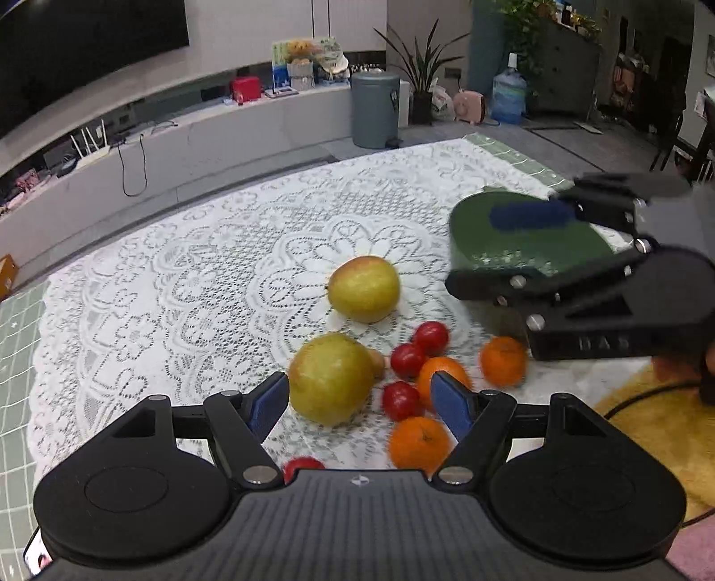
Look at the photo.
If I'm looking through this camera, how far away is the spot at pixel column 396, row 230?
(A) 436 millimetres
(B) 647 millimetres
A
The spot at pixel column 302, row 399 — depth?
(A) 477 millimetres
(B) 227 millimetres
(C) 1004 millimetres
B
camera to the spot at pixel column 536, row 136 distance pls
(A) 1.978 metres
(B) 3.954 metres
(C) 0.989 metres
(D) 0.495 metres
A
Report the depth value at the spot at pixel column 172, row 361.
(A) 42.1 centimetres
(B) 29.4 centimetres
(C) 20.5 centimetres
B
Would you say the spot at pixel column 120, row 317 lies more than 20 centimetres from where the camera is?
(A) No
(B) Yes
B
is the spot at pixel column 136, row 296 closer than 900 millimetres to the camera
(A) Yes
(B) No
A
